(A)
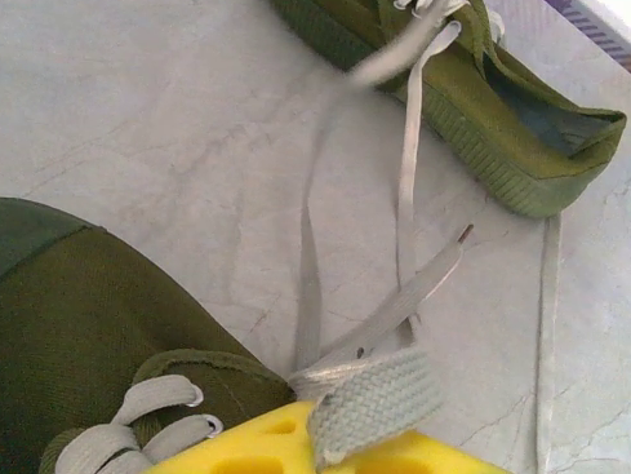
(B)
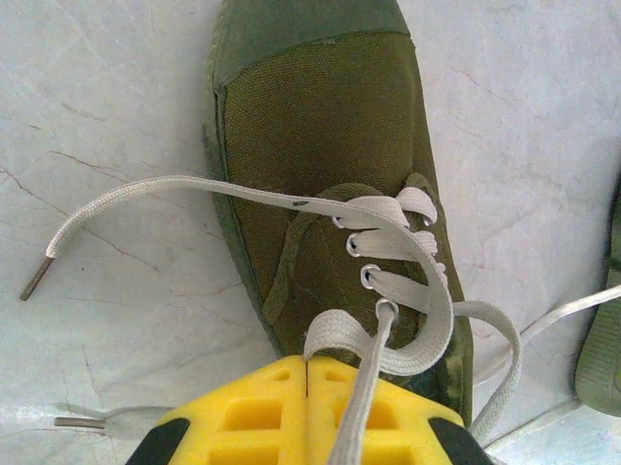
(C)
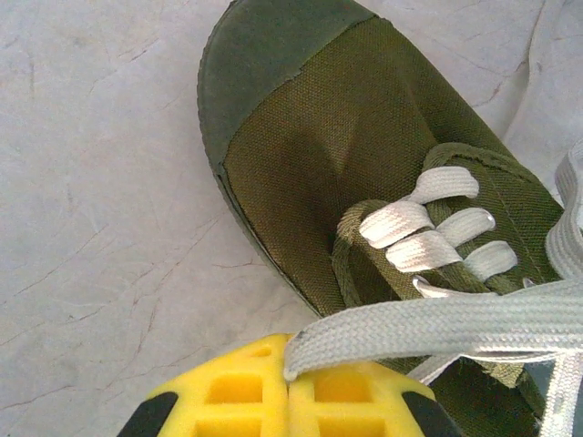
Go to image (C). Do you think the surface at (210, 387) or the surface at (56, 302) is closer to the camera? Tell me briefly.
The surface at (210, 387) is the nearer one.
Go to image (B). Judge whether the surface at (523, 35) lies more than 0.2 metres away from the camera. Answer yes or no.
yes
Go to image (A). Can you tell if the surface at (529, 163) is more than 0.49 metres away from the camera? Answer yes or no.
no
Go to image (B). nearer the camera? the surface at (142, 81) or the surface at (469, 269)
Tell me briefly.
Should be the surface at (142, 81).
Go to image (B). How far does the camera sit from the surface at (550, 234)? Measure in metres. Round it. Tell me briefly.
I'd estimate 0.30 metres.
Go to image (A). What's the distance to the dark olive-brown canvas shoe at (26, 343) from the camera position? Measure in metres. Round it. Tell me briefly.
Close to 0.15 metres.
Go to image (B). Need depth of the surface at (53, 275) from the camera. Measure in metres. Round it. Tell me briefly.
Looks like 0.13 metres.
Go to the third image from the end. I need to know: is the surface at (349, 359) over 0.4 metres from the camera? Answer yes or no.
no
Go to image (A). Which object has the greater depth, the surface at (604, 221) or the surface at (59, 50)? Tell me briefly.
Farther: the surface at (604, 221)
